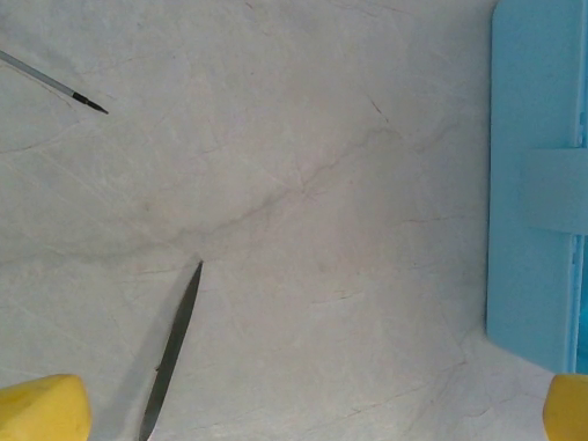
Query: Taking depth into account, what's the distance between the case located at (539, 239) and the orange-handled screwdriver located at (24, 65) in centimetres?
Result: ~29 centimetres
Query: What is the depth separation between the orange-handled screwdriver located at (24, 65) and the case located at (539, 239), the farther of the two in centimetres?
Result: ~9 centimetres
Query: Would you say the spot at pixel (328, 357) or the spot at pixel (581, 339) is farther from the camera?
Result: the spot at pixel (581, 339)
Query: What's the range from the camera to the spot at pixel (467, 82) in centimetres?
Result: ~30 centimetres
